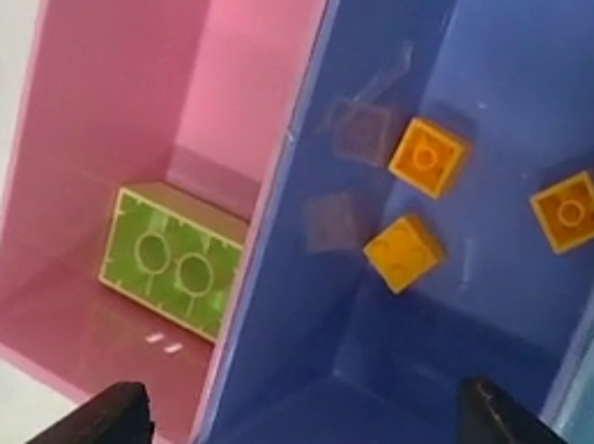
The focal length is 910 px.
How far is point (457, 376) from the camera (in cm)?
26.1
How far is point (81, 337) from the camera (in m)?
0.253
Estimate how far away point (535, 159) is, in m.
0.240
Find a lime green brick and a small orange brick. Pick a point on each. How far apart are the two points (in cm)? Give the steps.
Lime green brick: at (173, 256), depth ≈ 27.1 cm
Small orange brick: at (429, 157), depth ≈ 24.5 cm
Offset across the image ≈ 7.8 cm
Depth offset = 27.1 - 24.5 = 2.6 cm
Total distance = √(offset across the image² + depth offset²) = √(7.8² + 2.6²) = 8.2 cm
